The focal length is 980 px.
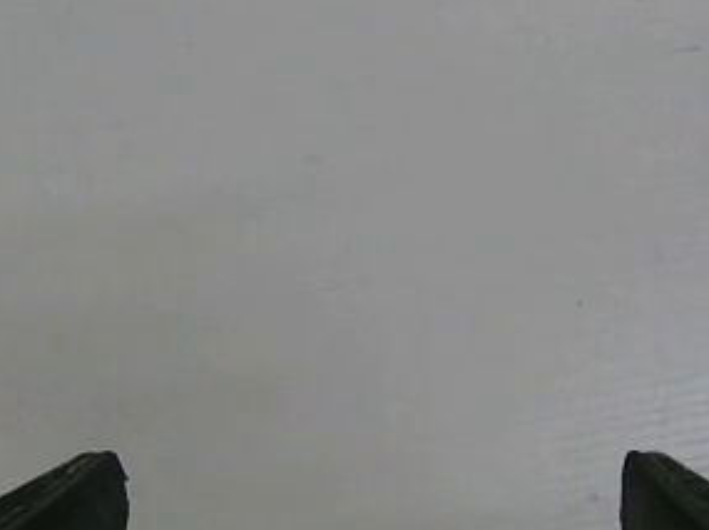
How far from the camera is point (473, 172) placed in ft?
1.199

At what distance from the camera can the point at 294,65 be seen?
397 millimetres

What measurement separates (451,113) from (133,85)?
0.424ft

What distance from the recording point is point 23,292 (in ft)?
1.215

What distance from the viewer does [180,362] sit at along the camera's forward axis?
34.9 centimetres

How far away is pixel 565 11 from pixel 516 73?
3.5 centimetres

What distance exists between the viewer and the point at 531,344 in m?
0.333

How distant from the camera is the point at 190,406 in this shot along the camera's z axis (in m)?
0.341

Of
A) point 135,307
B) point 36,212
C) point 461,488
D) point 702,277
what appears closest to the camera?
point 461,488

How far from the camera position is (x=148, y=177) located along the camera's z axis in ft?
1.261

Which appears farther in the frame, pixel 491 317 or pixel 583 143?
pixel 583 143

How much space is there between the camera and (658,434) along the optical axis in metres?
0.314

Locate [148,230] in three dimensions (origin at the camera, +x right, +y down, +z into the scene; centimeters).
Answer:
(-7.7, -1.2, 37.4)

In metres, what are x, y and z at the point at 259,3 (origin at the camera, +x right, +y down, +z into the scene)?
(-0.038, -0.106, 0.413)

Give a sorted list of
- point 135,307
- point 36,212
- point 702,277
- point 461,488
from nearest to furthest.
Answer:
point 461,488
point 702,277
point 135,307
point 36,212

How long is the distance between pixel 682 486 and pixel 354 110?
282 mm

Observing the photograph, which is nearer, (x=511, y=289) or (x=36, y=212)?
(x=511, y=289)

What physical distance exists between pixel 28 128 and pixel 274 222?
11.3 centimetres

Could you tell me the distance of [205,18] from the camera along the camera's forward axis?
1.357 ft

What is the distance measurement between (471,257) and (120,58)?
0.170 m

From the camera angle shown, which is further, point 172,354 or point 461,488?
point 172,354

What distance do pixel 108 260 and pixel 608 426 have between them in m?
0.193

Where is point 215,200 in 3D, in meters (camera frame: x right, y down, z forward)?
(-0.052, -0.024, 0.376)
